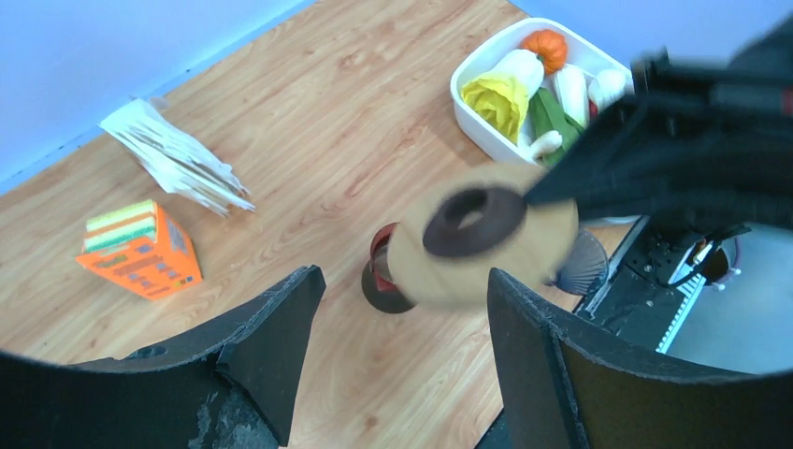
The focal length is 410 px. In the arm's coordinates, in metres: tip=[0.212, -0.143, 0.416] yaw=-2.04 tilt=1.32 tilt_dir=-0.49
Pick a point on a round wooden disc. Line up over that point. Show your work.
Round wooden disc: at (439, 281)
Spot straight below the gripper: (376, 371)
Error right in the image ≈ 0.027 m
Error up in the image ≈ 0.020 m
Image right, in the arm's axes = (cos(yaw), sin(yaw)) = (cos(-2.04), sin(-2.04)) = (-0.452, -0.892)
Image up, in the arm's axes = (-sin(yaw), cos(yaw)) = (0.892, -0.452)
Move = error right × image right + error up × image up = 0.027 × (-0.452, -0.892) + 0.020 × (0.892, -0.452) = (0.006, -0.033) m
Goal = tip + move = (0.212, -0.143) + (0.006, -0.033) = (0.218, -0.176) m
Length of the move = √(0.006² + (-0.033)²) = 0.034 m
Lined up to begin with (within 0.02 m)? 0.034 ≥ 0.02, so no
